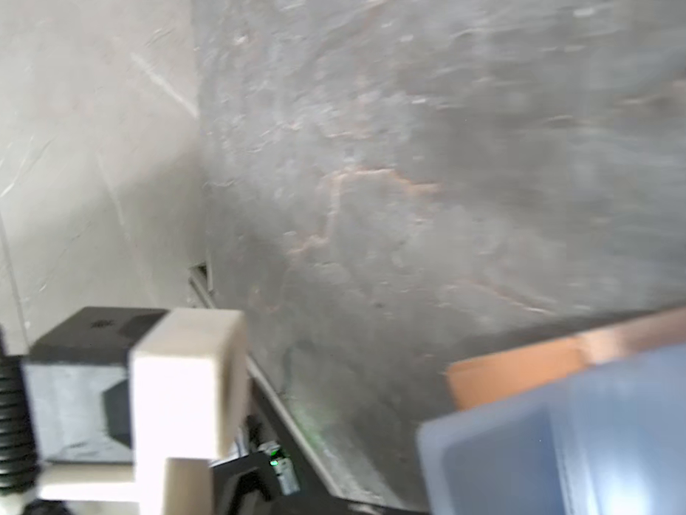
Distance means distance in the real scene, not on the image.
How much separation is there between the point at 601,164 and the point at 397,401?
13.7cm

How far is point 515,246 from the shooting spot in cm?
15.1

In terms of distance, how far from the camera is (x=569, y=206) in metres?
0.133

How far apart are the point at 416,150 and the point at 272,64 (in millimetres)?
150

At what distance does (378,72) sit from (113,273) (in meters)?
0.466

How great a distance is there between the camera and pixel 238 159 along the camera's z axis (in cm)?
38.8

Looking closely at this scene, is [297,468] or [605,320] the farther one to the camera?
[297,468]

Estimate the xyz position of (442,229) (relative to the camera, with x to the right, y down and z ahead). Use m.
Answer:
(0.037, -0.009, 0.182)

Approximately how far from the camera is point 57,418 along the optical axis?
0.386 ft

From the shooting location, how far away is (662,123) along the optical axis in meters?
0.109

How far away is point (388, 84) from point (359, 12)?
0.117 ft

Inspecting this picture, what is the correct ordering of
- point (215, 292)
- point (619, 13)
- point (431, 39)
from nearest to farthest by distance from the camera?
point (619, 13), point (431, 39), point (215, 292)

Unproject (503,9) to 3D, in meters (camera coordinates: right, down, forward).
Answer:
(0.047, -0.067, 0.147)

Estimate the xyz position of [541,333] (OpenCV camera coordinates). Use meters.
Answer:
(0.060, 0.022, 0.145)

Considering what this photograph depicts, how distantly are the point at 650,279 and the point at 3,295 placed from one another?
1.950 feet

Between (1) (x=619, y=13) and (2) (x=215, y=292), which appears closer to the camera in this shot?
(1) (x=619, y=13)

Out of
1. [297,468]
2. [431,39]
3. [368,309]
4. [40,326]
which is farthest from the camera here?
[40,326]

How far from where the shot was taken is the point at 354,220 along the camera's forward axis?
0.241 metres

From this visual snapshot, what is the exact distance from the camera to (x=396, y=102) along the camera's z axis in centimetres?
19.9

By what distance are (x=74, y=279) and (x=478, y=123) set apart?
20.66 inches

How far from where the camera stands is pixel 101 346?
11.7 centimetres

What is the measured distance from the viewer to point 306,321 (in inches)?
12.13

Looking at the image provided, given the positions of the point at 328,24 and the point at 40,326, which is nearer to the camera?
the point at 328,24
